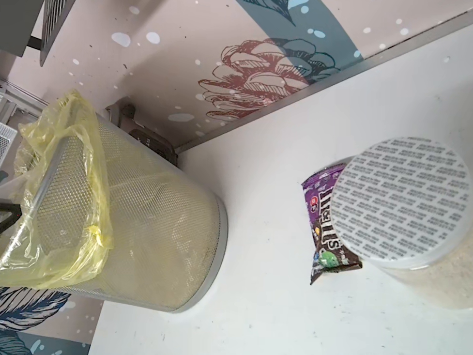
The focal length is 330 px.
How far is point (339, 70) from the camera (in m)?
0.491
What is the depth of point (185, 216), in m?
0.476
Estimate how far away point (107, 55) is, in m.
0.607
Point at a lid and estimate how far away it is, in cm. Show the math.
Location: (406, 194)
Endpoints: (374, 145), (432, 262)
Span in pixels = √((432 − 374)² + (262 − 145)²) = 131 px
Physical span ≈ 8.4 cm
Distance from the camera = focal length × physical span ÷ span in pixels = 330 × 8.4 ÷ 131 = 21.2 cm
